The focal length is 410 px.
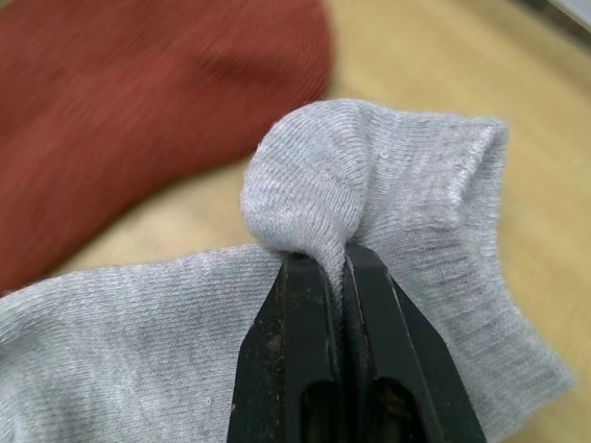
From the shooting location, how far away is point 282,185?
92mm

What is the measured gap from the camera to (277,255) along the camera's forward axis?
9.8 centimetres

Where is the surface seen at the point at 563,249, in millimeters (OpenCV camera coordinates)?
(87, 9, 133)

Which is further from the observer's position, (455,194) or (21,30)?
(21,30)

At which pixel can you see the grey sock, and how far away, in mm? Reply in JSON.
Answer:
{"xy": [375, 182], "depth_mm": 107}

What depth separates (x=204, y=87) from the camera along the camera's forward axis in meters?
0.131

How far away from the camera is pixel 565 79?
0.487 ft

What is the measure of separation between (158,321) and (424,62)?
12.6 centimetres

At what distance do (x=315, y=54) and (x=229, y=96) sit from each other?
0.034 m

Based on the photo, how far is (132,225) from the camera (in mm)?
120

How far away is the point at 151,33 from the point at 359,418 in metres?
0.135

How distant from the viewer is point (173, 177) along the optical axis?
12.4 cm

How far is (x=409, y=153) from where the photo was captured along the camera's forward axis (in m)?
0.107

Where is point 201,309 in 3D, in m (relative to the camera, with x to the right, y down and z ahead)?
(-0.022, 0.020, 0.094)

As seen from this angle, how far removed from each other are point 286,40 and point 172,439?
0.124m

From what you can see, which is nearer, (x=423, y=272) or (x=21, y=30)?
(x=423, y=272)

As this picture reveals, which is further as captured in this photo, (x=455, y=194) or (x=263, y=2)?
(x=263, y=2)

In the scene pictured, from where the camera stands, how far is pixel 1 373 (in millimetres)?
88
